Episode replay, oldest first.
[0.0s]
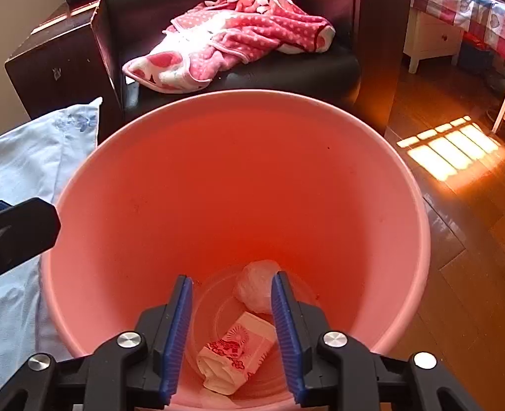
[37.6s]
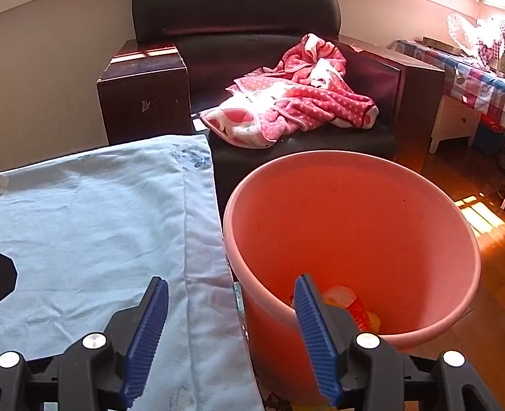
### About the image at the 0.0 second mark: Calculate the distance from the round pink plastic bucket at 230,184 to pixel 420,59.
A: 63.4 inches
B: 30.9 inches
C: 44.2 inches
A

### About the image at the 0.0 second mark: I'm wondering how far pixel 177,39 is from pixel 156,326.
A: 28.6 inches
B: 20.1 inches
A

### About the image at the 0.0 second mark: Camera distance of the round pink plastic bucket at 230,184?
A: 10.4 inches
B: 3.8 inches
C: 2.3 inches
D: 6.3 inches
A

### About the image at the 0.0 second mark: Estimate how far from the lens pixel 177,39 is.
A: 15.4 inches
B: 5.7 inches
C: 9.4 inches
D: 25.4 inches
D

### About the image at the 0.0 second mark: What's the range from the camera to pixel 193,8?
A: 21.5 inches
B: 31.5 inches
B

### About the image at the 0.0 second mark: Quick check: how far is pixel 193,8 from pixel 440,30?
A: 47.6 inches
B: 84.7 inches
A

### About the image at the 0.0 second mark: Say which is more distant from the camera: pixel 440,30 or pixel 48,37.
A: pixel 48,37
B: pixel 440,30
B

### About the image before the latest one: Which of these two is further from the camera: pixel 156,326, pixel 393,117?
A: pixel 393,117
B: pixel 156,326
A

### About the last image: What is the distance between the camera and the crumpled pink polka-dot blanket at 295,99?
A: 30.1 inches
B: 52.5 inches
A

